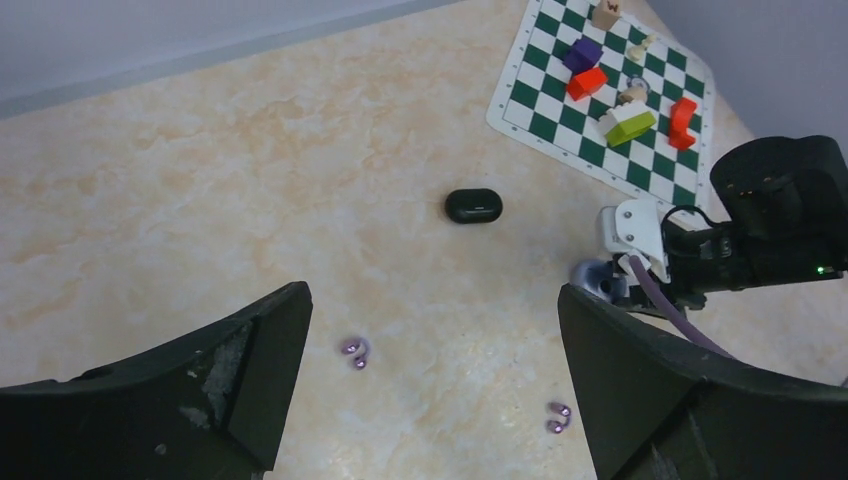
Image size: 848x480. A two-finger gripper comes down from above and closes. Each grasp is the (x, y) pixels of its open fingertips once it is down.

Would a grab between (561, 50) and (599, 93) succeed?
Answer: Yes

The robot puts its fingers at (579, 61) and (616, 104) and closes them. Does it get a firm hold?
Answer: No

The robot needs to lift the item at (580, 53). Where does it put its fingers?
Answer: [[557, 57], [602, 92]]

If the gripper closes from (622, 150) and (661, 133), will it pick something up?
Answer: No

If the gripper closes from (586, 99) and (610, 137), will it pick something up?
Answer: No

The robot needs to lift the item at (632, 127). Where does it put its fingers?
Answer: [[607, 105], [639, 147]]

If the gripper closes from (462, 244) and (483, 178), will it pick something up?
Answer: Yes

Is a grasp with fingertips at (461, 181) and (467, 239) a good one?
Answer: Yes

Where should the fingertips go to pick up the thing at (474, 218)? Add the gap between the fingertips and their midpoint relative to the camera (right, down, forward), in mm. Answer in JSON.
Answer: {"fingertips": [[457, 240], [482, 180]], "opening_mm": 84, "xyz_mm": [44, -34, 488]}

